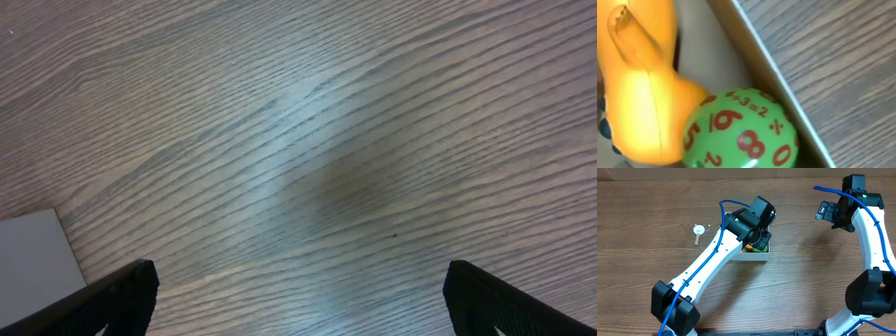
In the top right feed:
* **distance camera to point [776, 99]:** 198 mm
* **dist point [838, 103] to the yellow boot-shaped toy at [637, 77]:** 153 mm
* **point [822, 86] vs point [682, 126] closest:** point [682, 126]
